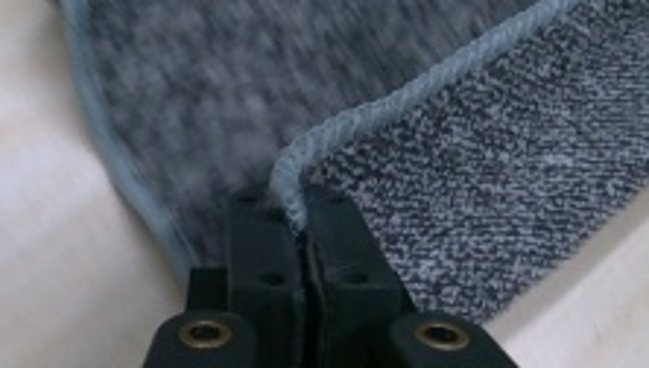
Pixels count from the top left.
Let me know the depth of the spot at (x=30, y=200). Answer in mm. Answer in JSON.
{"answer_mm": 127}
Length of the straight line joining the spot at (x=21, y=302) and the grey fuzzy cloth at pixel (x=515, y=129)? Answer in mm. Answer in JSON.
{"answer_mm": 111}
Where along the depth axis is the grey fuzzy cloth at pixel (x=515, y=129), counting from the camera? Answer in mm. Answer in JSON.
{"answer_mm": 148}
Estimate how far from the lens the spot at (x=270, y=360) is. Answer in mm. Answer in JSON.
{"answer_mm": 81}
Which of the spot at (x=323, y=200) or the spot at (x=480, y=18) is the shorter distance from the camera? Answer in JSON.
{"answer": "spot at (x=323, y=200)"}
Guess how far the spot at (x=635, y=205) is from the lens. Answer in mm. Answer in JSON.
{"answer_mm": 169}
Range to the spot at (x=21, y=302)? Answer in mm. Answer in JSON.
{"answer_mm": 118}
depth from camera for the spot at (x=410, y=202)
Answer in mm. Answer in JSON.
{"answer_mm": 129}
